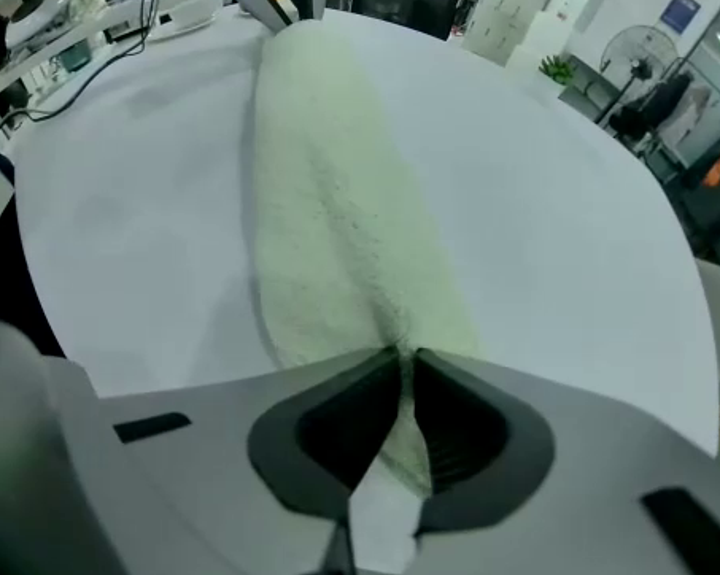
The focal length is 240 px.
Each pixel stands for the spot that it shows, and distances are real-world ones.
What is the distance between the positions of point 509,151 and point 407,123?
4.42 inches

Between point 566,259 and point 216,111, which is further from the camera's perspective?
point 216,111

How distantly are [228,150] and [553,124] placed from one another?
1.402 ft

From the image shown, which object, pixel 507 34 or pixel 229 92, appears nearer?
pixel 229 92

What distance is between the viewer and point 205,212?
13.8 centimetres

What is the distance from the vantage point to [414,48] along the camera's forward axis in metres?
0.273

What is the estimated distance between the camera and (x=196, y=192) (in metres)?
0.142

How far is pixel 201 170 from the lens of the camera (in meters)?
0.148

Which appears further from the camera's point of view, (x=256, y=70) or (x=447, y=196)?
(x=256, y=70)

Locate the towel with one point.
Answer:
[334,200]

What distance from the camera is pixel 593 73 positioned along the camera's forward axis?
1.129m

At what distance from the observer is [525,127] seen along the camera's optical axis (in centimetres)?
21.4

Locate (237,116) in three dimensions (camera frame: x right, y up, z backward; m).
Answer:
(-0.115, 0.142, -0.171)

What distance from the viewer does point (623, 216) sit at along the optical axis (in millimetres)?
178

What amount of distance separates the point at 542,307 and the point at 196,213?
0.754ft

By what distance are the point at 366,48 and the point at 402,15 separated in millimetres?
861

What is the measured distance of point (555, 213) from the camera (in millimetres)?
162

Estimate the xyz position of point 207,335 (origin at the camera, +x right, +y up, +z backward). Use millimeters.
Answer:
(-76, -26, -116)
